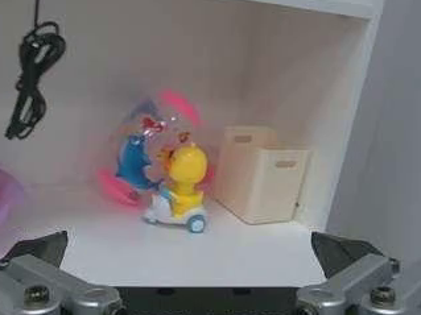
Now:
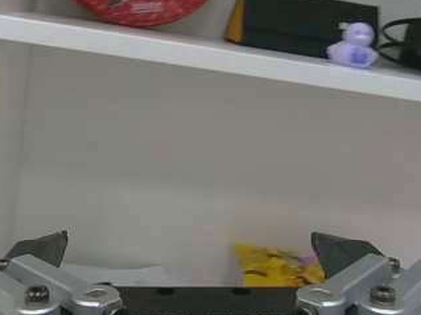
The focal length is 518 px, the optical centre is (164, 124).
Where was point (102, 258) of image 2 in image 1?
out of view
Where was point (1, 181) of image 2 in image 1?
out of view
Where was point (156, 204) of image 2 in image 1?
out of view
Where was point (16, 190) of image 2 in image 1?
out of view
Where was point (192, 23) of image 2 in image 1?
out of view
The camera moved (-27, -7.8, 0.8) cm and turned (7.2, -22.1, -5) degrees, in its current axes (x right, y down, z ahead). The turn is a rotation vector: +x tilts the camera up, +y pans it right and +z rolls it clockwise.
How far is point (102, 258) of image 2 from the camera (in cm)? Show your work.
Same point in image 1: out of view, so can't triangulate
Estimated depth ≈ 71.7 cm
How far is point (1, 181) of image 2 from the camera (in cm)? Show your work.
Same point in image 1: out of view, so can't triangulate
Estimated depth ≈ 54.1 cm
